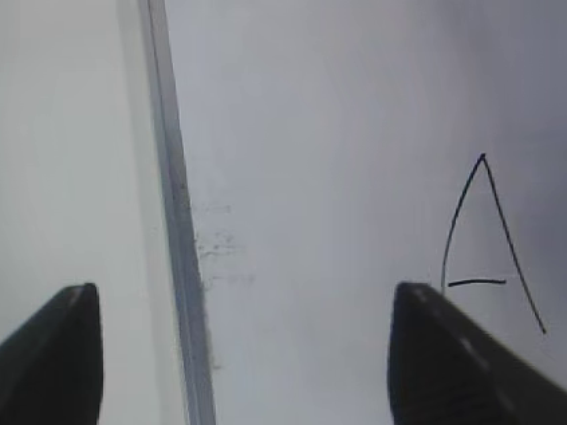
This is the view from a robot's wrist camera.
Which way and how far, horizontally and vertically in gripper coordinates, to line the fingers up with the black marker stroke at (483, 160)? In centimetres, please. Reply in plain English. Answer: Aligning the claw with the black marker stroke at (483, 160) in the end effector's frame takes 16.8 cm right and 9.4 cm down.
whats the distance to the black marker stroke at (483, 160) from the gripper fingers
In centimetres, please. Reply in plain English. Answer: Right now, the black marker stroke at (483, 160) is 38.0 cm from the gripper tips.
